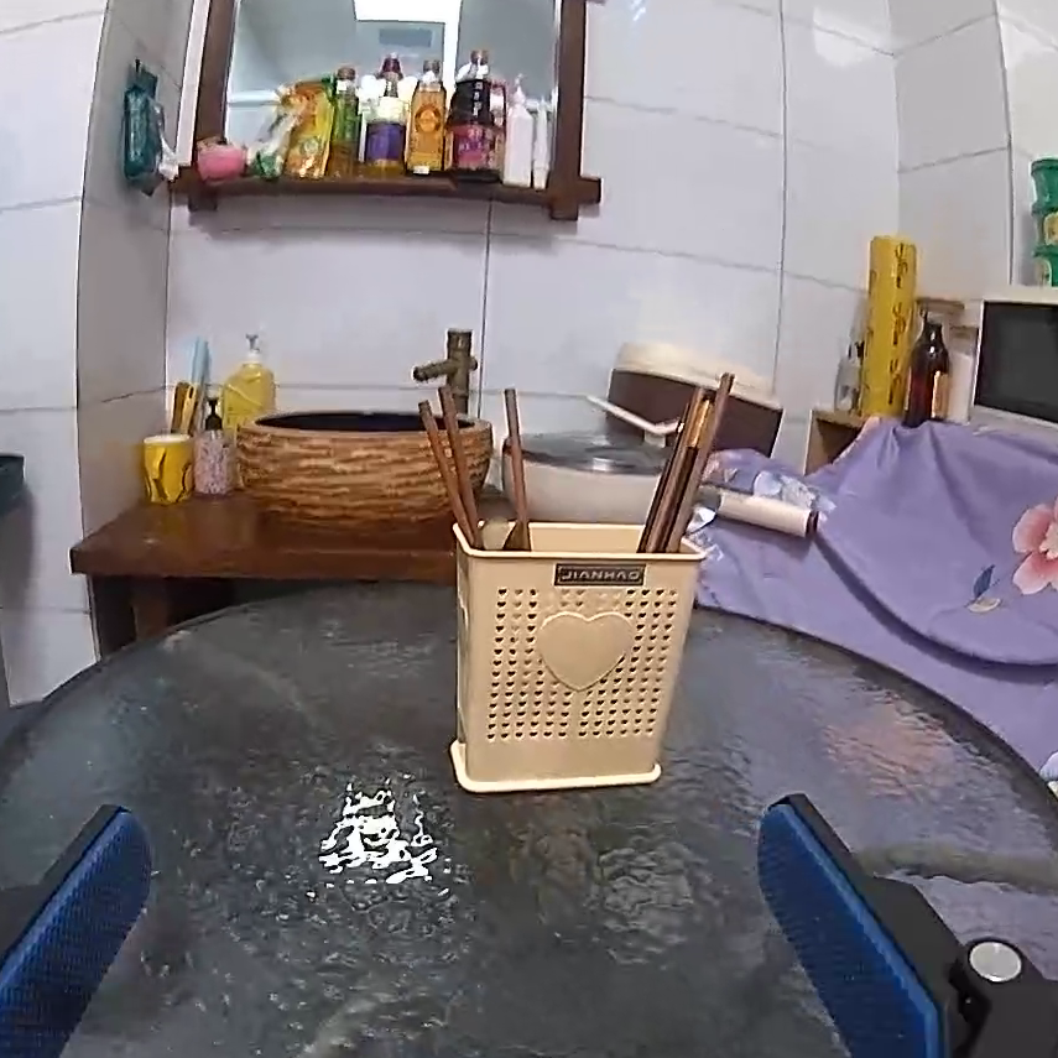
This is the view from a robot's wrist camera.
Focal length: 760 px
I'm curious how wide the beige perforated utensil holder near (574, 655) is. Tell me briefly. Maybe 13.6 cm.
How far into the scene is the beige perforated utensil holder near (574, 655), counting from the camera? Tell me briefly. The camera is 43.6 cm from the beige perforated utensil holder near (574, 655).
